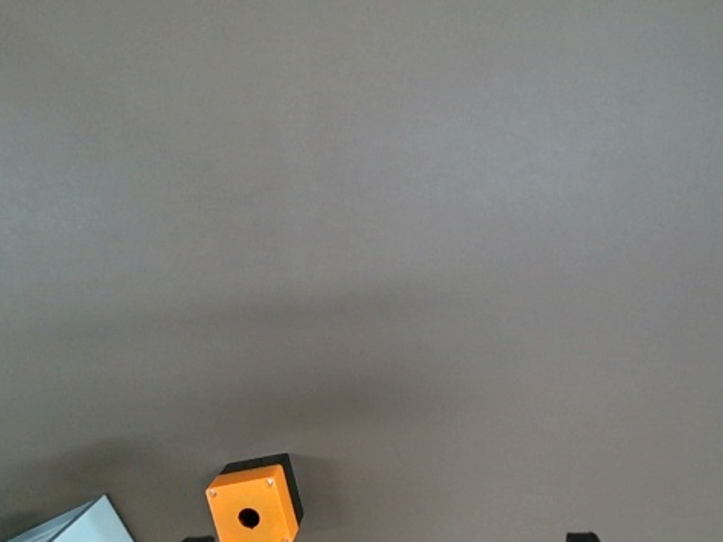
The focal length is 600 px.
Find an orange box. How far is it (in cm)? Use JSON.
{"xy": [255, 501], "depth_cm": 60.2}
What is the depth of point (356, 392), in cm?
64.2
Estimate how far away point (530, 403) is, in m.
0.643
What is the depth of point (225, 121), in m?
0.586
